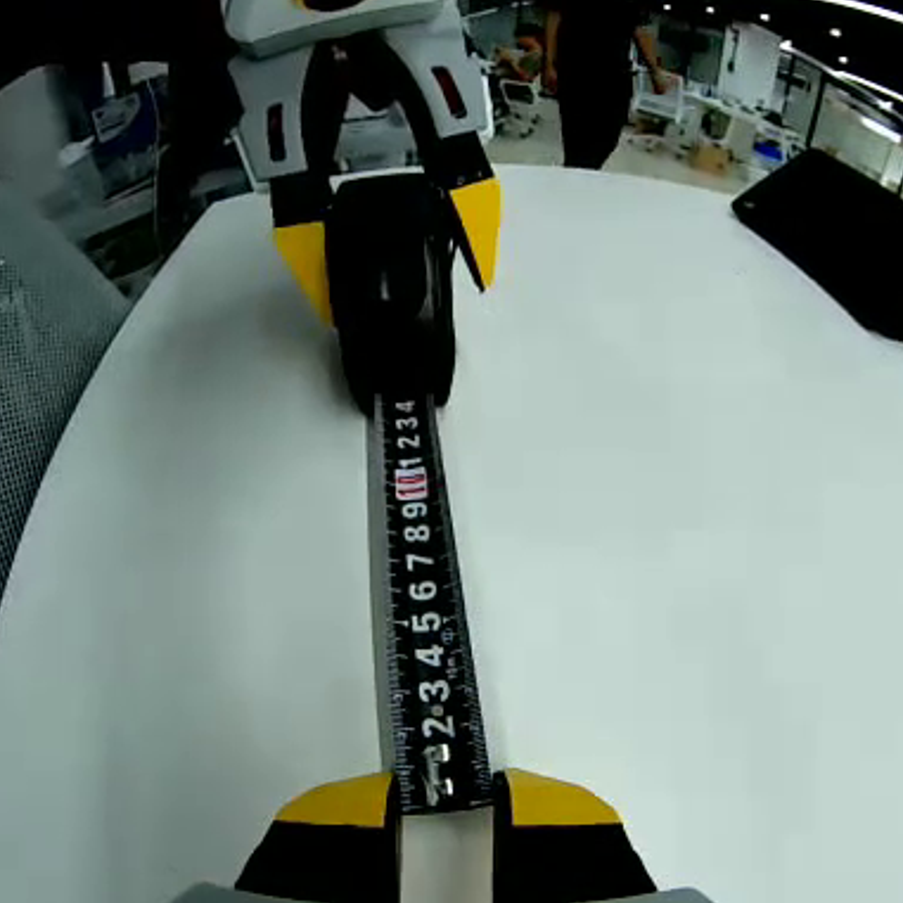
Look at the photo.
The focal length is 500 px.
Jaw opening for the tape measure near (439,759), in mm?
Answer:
roughly 23 millimeters
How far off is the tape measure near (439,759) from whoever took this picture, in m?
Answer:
It's 0.12 meters away.
